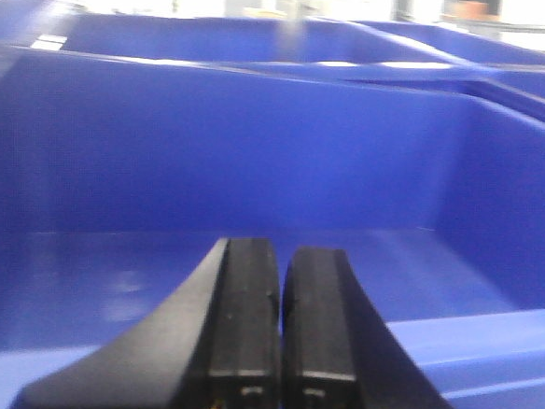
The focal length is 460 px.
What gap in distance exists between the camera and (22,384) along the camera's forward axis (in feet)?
0.49

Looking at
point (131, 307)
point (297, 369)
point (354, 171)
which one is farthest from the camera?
point (354, 171)

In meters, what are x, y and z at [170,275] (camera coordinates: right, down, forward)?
(-0.094, 0.065, 0.426)

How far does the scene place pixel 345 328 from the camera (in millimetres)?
85

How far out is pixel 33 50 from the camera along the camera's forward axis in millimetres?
382

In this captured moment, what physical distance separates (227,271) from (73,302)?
0.32m

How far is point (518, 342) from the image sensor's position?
0.594 ft

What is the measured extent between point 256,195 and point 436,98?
22.0cm

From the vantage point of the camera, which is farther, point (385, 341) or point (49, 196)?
point (49, 196)

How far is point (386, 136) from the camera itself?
0.49m

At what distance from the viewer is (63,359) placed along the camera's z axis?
157 millimetres

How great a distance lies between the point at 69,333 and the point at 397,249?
331 mm

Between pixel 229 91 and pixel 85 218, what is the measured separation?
0.19m

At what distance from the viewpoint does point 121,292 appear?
400mm

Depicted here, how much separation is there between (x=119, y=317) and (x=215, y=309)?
315mm

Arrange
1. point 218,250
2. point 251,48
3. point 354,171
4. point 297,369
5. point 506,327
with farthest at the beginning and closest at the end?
point 251,48
point 354,171
point 506,327
point 218,250
point 297,369

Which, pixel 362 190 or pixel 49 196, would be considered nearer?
pixel 49 196

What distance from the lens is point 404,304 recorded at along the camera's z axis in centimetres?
43.4

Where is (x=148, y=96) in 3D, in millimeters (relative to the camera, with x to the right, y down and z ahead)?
(-112, -98, 411)

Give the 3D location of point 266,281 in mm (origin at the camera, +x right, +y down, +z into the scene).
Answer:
(-1, 17, 101)

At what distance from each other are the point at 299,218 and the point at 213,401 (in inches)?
16.54

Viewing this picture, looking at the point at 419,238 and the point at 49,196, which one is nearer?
the point at 49,196

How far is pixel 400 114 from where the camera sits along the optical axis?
0.49m
